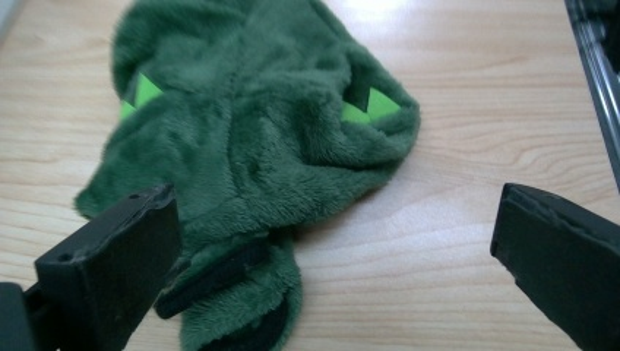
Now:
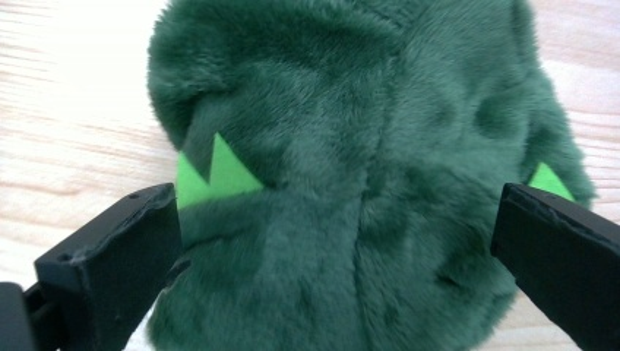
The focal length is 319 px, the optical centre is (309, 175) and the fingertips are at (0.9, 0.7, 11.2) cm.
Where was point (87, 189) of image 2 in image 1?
[64, 157]
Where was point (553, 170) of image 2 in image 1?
[379, 90]
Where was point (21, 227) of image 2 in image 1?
[12, 188]
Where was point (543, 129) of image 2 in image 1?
[361, 65]
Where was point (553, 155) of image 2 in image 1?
[375, 80]
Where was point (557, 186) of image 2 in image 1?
[385, 99]
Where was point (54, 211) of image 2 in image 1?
[38, 174]
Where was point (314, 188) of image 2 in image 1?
[196, 89]
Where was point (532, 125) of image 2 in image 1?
[352, 63]
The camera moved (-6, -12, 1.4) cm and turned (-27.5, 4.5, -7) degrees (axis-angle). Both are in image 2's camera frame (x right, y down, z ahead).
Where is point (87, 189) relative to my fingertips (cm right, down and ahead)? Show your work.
Match in image 1: (64, 157)
Lens distortion: small
Without the rotation = (64, 157) rotated by (27.5, -4.5, 7) degrees = (-18, -67)
Shift in y = -67 - 189 = -256 px
Pixels from centre = -67 - 175 = -242 px
Depth = (focal length * move down - pixels from centre * move ahead) / shift = (319 * (-12) - (-242) * 1.4) / (-256) = (-3828 - (-338.8)) / (-256) = -3489.2 / (-256) = 13.6 cm
Right of the camera = (x - centre x) * depth / focal length = (87 - 309) * 13.6 / 319 = -9.5 cm
Down from the camera = (y - centre y) * depth / focal length = (189 - 175) * 13.6 / 319 = 0.6 cm
Offset = (right, down, depth) - fingertips = (-9.5, 0.6, 13.6) - (0.9, 0.7, 11.2) = (-10.4, -0.1, 2.4) cm
Is that point where the fingertips would close? no
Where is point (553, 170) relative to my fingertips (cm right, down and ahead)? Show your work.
Match in image 1: (379, 90)
Lens distortion: small
Without the rotation = (379, 90) rotated by (27.5, -4.5, 7) degrees = (393, -100)
Shift in y = -100 - 170 = -270 px
Pixels from centre = -100 - 175 = -275 px
Depth = (focal length * move down - pixels from centre * move ahead) / shift = (319 * (-12) - (-275) * 1.4) / (-270) = (-3828 - (-385)) / (-270) = -3443 / (-270) = 12.8 cm
Right of the camera = (x - centre x) * depth / focal length = (553 - 309) * 12.8 / 319 = 9.8 cm
Down from the camera = (y - centre y) * depth / focal length = (170 - 175) * 12.8 / 319 = -0.2 cm
Offset = (right, down, depth) - fingertips = (9.8, -0.2, 12.8) - (0.9, 0.7, 11.2) = (8.9, -0.9, 1.6) cm
Is that point where the fingertips would close? no
